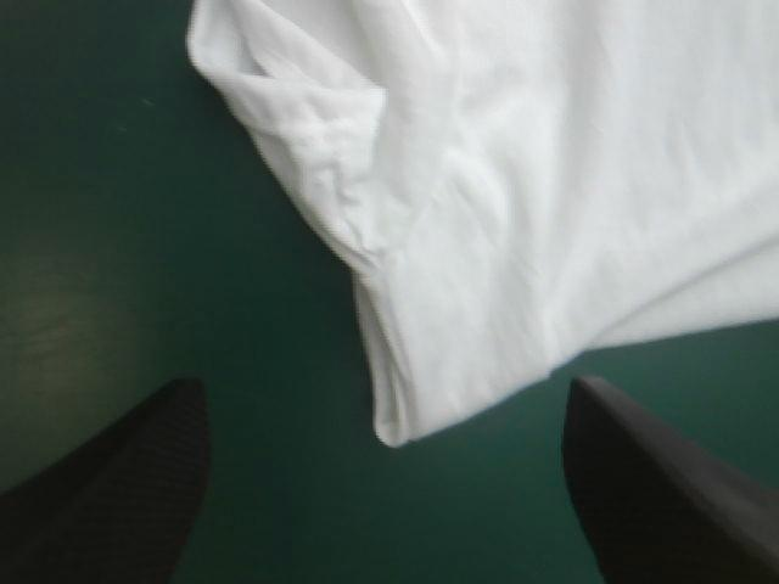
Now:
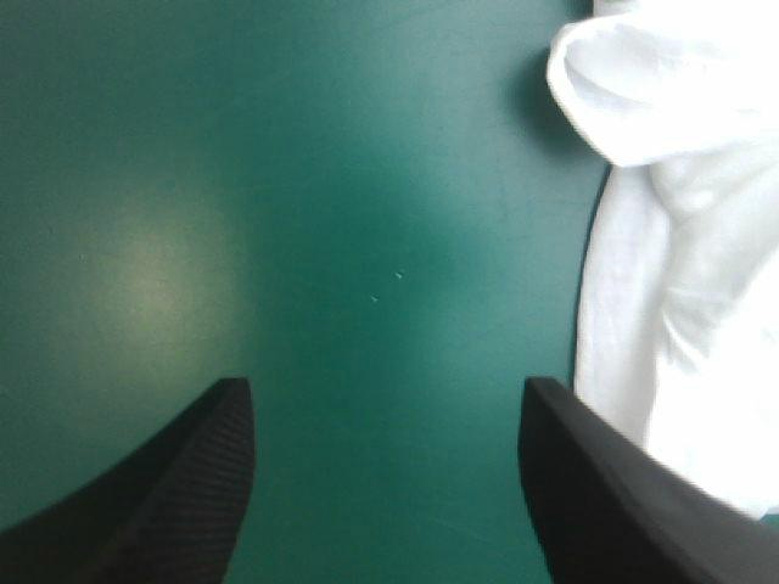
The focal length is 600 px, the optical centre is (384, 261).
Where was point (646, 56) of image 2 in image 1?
out of view
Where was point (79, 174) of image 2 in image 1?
out of view
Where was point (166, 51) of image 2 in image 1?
out of view
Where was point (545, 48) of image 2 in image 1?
out of view
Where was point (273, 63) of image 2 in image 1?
out of view
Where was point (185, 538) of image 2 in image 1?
on the gripper
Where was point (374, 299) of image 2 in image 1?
[124, 131]
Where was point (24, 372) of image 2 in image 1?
out of view
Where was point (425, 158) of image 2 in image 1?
out of view
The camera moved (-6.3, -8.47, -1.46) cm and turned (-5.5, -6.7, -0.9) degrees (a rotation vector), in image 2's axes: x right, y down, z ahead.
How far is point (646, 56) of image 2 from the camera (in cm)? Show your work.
In image 1: out of view, so can't triangulate
Estimated depth ≈ 18.6 cm
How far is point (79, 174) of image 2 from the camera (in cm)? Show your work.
In image 1: out of view, so can't triangulate
Estimated depth ≈ 23.3 cm
